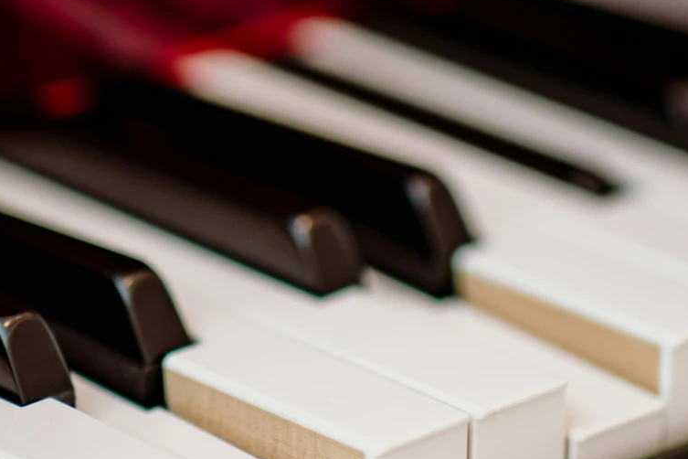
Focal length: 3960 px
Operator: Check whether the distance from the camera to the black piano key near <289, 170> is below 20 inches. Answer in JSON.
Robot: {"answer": false}
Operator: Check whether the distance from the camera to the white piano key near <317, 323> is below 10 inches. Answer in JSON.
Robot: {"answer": false}
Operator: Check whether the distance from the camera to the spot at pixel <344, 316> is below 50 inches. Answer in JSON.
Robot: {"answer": true}
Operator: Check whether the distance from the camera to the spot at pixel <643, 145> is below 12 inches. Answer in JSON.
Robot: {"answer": false}
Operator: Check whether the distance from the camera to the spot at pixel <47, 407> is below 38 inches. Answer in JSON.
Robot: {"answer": true}
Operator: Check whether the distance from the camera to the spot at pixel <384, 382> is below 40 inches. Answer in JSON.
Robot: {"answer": true}
